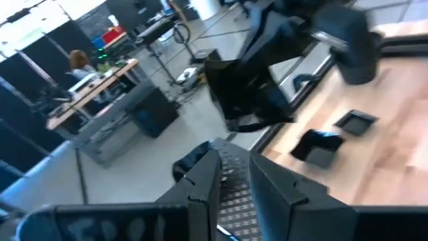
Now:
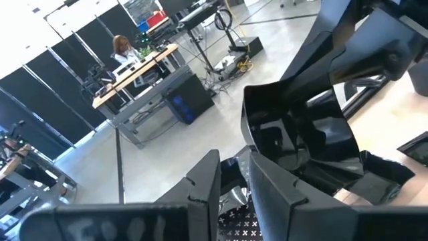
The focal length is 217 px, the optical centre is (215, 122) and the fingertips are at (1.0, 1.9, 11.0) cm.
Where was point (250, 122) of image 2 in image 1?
[221, 102]
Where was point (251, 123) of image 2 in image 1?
[222, 103]
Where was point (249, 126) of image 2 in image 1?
[221, 106]
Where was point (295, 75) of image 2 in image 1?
[242, 56]
